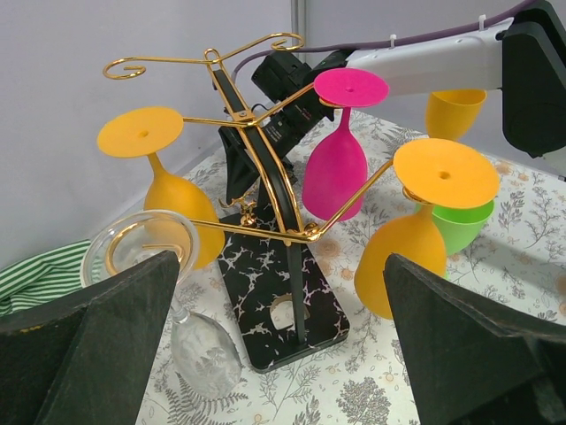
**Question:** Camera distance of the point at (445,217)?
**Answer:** 44 cm

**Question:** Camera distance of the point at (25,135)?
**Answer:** 46 cm

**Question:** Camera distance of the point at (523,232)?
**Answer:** 56 cm

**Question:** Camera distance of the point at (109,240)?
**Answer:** 22 cm

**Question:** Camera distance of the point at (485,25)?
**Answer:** 34 cm

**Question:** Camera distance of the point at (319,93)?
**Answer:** 33 cm

